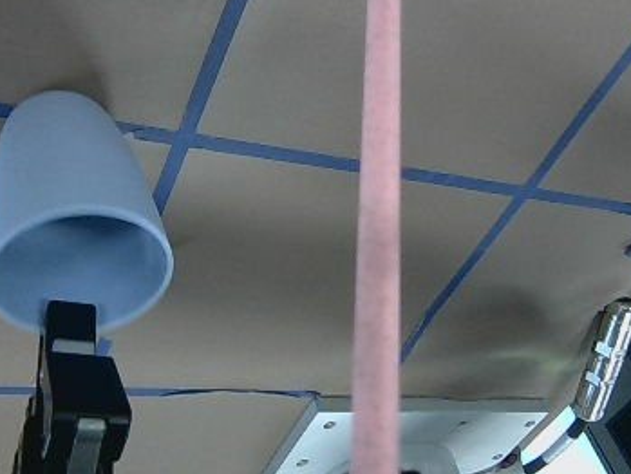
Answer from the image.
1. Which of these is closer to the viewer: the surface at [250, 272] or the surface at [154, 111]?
The surface at [154, 111].
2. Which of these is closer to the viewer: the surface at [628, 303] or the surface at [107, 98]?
The surface at [107, 98].
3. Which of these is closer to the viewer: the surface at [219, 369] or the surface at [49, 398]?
The surface at [49, 398].
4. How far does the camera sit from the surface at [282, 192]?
~51.5cm.
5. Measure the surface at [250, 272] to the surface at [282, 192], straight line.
~7.3cm.
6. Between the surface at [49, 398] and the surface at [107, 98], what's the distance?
~18.8cm.
